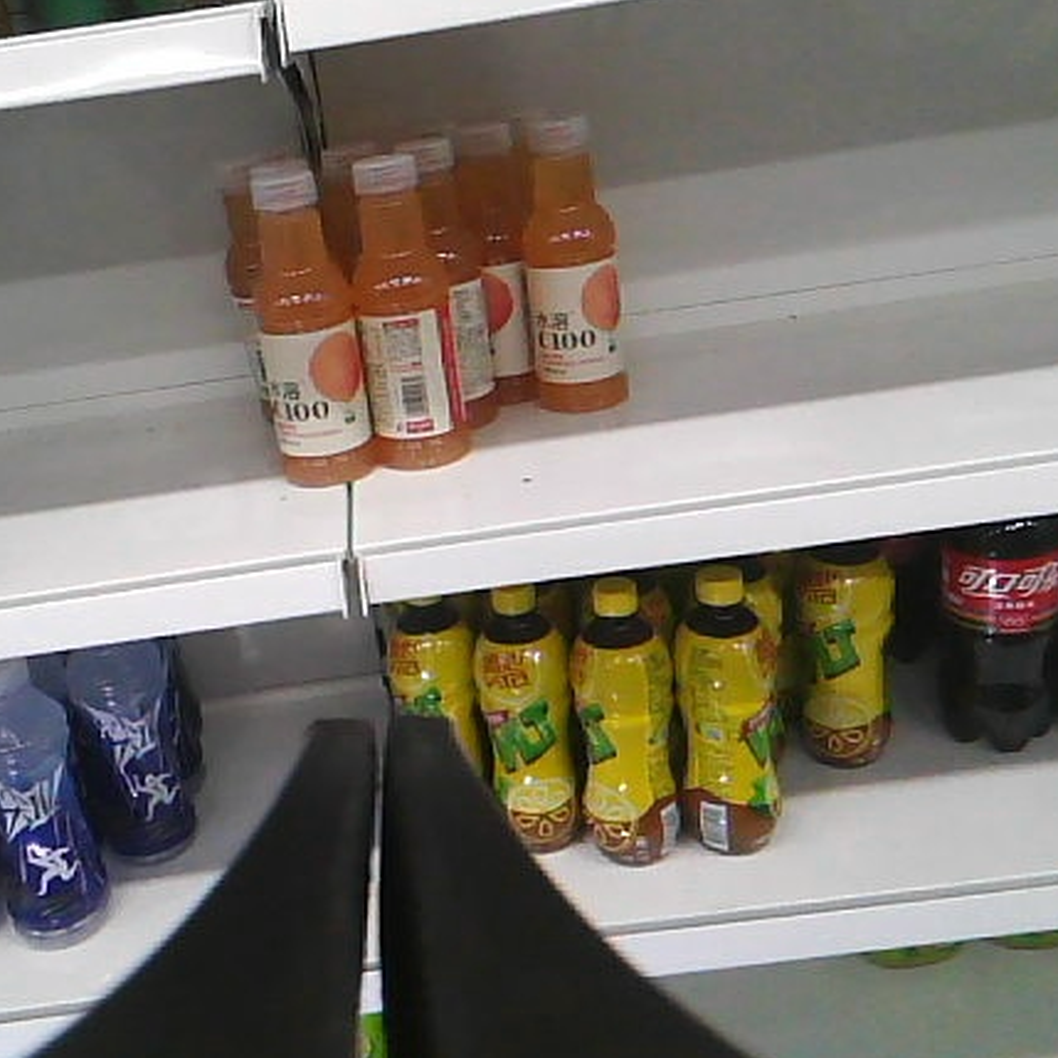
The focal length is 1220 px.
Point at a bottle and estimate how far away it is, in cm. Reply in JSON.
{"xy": [570, 237], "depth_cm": 81.6}
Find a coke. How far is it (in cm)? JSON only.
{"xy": [1000, 565], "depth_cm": 85.1}
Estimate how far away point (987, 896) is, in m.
0.79
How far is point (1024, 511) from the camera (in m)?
0.69
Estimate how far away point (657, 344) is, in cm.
96.9
